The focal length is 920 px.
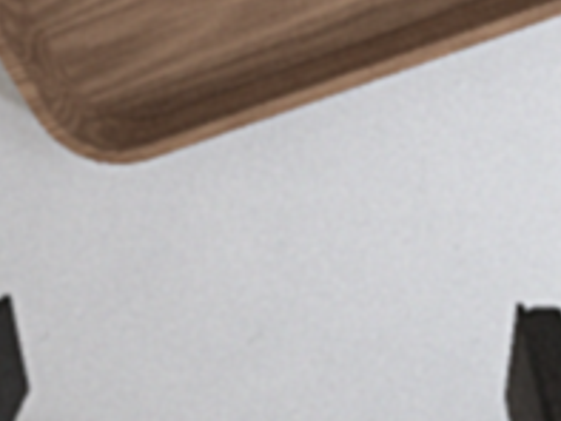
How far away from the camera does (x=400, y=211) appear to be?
18.53 inches

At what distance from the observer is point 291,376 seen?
0.534m

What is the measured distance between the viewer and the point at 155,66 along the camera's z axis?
436 millimetres

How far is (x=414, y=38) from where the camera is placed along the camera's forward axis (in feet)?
1.299
